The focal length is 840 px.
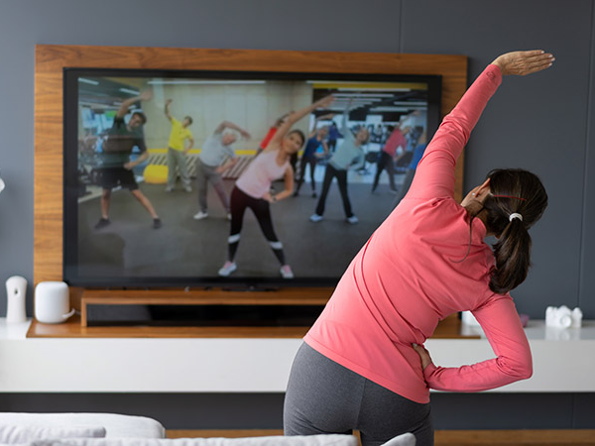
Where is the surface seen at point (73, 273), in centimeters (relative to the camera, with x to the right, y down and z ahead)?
(-103, 23, 387)

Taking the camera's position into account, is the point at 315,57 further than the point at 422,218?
Yes

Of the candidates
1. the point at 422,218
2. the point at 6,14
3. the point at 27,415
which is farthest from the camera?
the point at 6,14

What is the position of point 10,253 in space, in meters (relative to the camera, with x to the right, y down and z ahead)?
(-1.33, 0.14, 3.88)

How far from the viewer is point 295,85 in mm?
3906

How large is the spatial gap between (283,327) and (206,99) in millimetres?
1106

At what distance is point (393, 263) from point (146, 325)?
2004 mm

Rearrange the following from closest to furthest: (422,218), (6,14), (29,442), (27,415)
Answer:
1. (29,442)
2. (422,218)
3. (27,415)
4. (6,14)

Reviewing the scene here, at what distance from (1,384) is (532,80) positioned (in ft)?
9.32

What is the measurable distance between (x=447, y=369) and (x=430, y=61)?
2.18 m

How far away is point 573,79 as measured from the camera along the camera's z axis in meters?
4.16

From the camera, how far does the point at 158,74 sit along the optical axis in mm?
3814

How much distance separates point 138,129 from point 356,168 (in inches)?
40.6

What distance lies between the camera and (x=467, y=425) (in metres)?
4.24

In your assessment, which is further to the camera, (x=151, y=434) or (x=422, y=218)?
(x=151, y=434)

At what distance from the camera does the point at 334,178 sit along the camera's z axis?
3.98 meters

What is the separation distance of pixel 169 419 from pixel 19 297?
92 cm

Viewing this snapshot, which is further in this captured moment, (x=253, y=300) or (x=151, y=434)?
(x=253, y=300)

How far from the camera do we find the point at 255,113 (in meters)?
3.90

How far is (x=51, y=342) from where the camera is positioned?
3.61 m

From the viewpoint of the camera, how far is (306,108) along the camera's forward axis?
3921 millimetres

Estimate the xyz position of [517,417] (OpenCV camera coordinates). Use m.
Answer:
(1.10, 0.98, 4.26)

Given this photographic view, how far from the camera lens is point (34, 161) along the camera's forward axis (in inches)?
151
